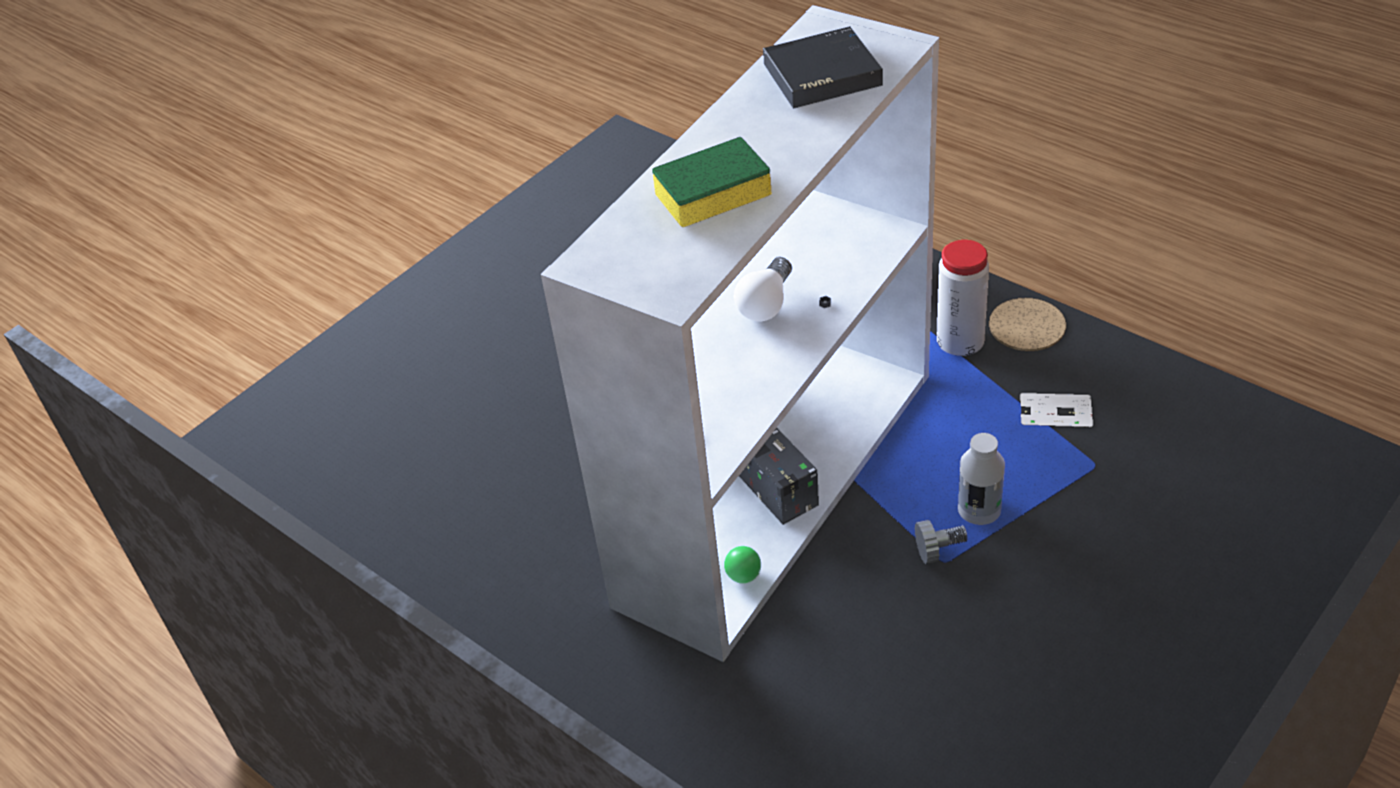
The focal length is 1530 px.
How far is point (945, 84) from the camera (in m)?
3.501
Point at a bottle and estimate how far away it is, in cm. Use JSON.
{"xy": [981, 481], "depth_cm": 173.4}
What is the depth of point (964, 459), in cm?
174.6
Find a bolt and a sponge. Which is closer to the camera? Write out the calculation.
Bolt: pixel (936, 539), depth ≈ 172.5 cm
Sponge: pixel (712, 181), depth ≈ 141.8 cm
Comparison: 141.8 < 172.5
Closer: sponge
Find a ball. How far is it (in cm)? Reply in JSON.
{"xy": [742, 564], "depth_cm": 170.9}
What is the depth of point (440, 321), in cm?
212.6
